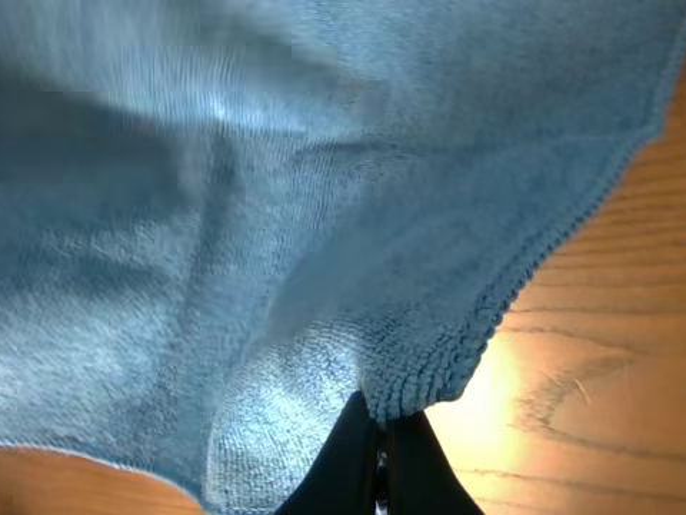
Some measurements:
Prompt: What's the distance from my viewpoint to the point at column 436, row 153, in inches?
Response: 7 inches

Prompt: Need depth of the point at column 225, row 52 from the camera. (in inches)
Response: 8 inches

Prompt: What's the camera depth reading for the point at column 602, row 179, in inches?
Response: 6 inches

Prompt: Estimate how far the point at column 602, row 179 lies from the point at column 225, row 52 in the physical scene. (in inches)
Response: 6 inches

Prompt: Tell me the distance from the camera to the point at column 429, row 118. (in inches)
Response: 7 inches

